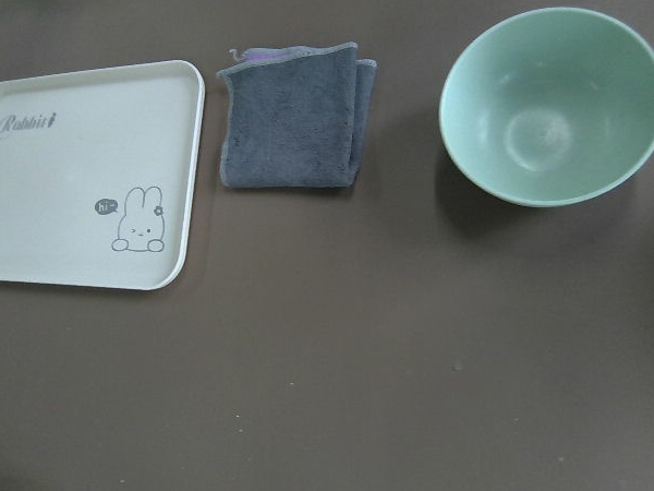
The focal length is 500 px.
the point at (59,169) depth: 531 mm
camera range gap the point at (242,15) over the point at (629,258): 149 mm
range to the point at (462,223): 381 mm
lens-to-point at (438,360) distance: 369 mm
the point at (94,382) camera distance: 468 mm
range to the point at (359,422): 380 mm
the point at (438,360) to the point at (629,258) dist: 147 mm
